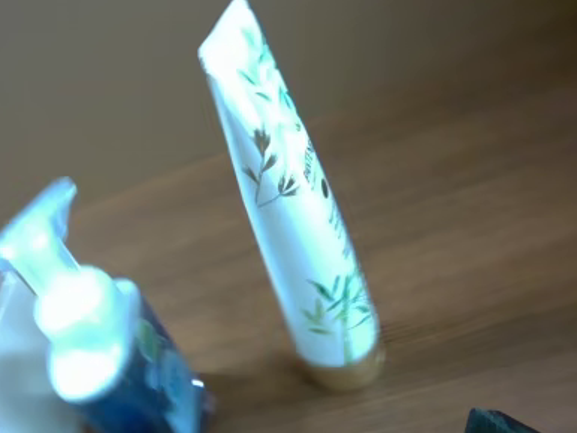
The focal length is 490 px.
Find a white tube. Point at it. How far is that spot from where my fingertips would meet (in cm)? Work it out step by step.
Where the fingertips would meet: at (242, 430), depth ≈ 9.5 cm
White tube: at (296, 218), depth ≈ 20.8 cm
Forward = object depth − fingertip depth = 20.8 − 9.5 = 11.3 cm
Right of the fingertips ≈ 2.3 cm
Down from the fingertips ≈ -4.9 cm
Total distance = √(forward² + right² + down²) = √(11.3² + 2.3² + (-4.9)²) = 12.5 cm
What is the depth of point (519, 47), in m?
0.560
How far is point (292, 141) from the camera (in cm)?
19.4
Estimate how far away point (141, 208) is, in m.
0.574
